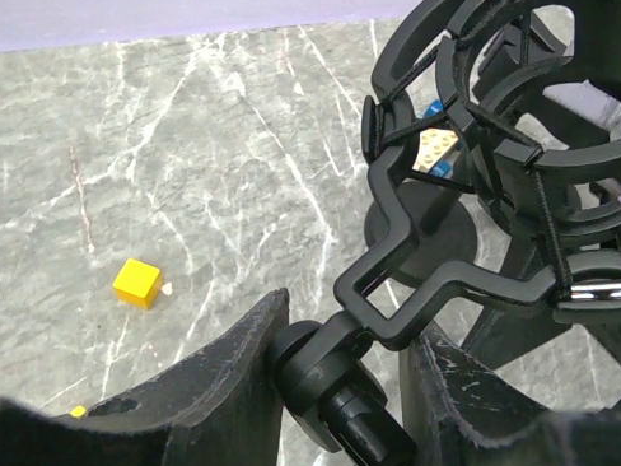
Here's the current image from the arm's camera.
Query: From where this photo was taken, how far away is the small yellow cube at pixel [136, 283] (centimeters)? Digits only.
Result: 40.9
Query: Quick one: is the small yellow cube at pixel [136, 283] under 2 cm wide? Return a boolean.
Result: false
